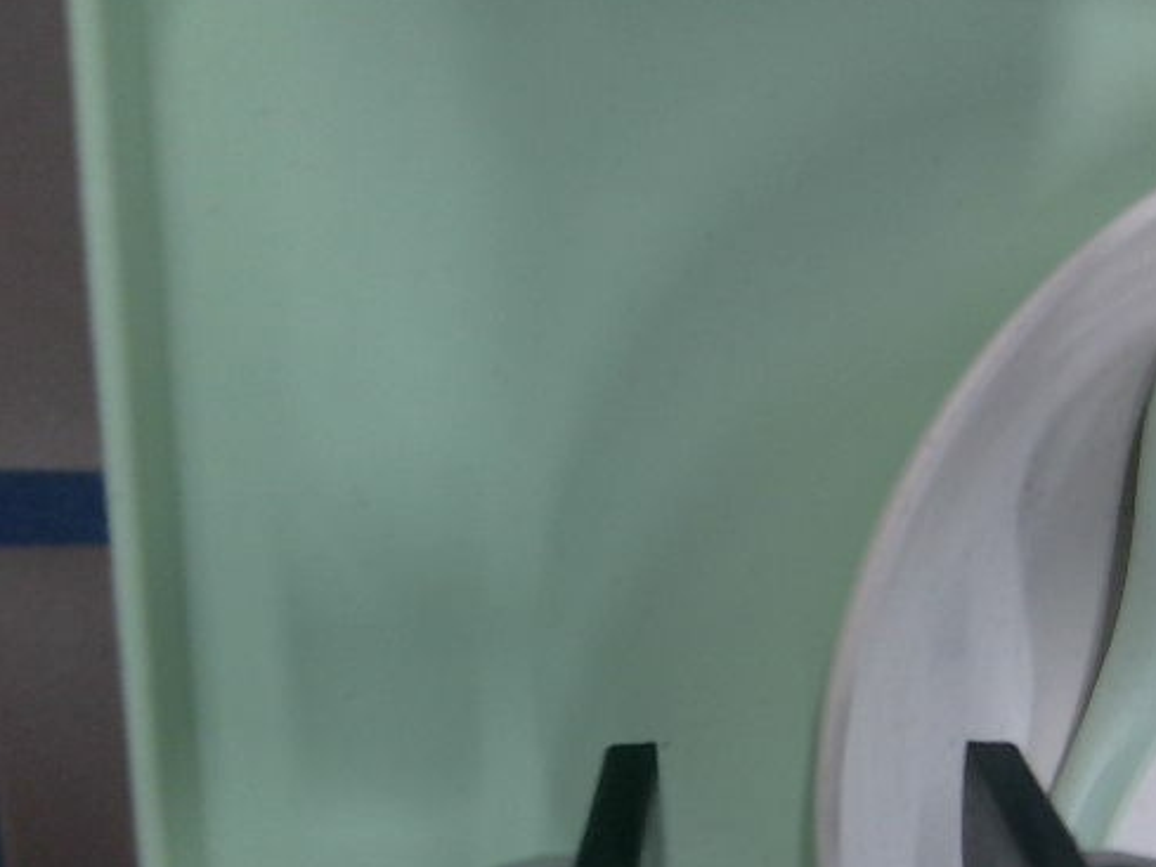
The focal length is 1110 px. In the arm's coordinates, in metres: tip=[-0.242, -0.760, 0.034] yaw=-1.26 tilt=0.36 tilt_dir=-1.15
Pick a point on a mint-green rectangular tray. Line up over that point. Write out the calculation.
Mint-green rectangular tray: at (540, 322)
Going straight down, the gripper lands at: (766, 770)
Gap right in the image: about -0.033 m
Gap up in the image: about 0.070 m
Image right, in the arm's axes = (cos(yaw), sin(yaw)) = (cos(-1.26), sin(-1.26)) = (0.306, -0.952)
Image up, in the arm's axes = (-sin(yaw), cos(yaw)) = (0.952, 0.306)
Move = gap right * image right + gap up * image up = -0.033 * (0.306, -0.952) + 0.070 * (0.952, 0.306) = (0.057, 0.053) m
Target = tip + move = (-0.242, -0.760) + (0.057, 0.053) = (-0.185, -0.707) m
Length of the move = sqrt(0.057^2 + 0.053^2) = 0.078 m
Lined up already (within 0.02 m)? 0.078 >= 0.02, so no
